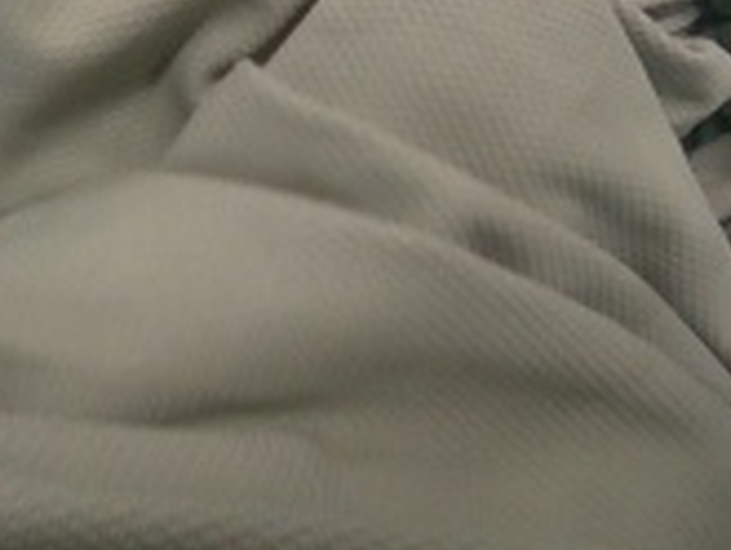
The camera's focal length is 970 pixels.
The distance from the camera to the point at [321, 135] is 3.5 in.
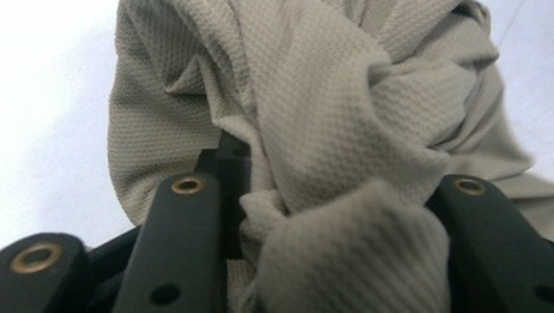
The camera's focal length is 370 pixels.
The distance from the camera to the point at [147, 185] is 4.4 in.
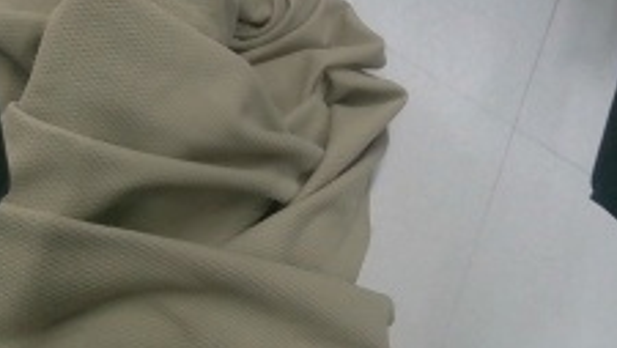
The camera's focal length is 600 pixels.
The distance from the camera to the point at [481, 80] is 11.2 in.
